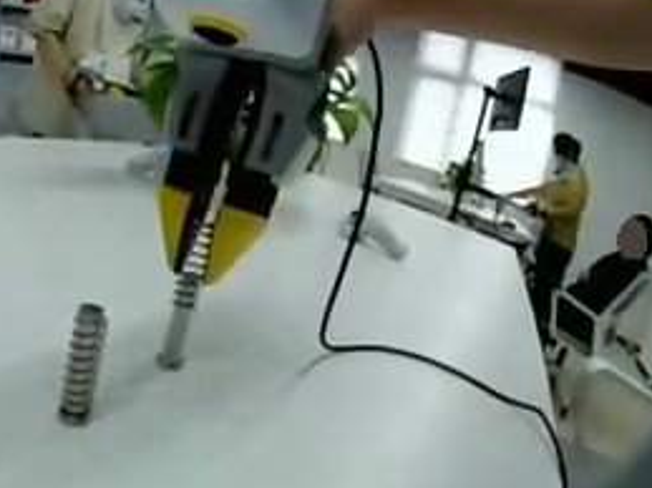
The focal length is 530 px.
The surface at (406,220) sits one hundred forty-six centimetres from the camera.
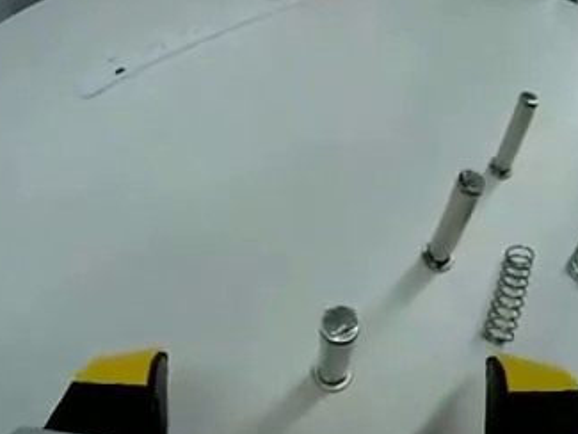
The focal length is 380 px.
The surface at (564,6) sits forty-four centimetres from the camera.
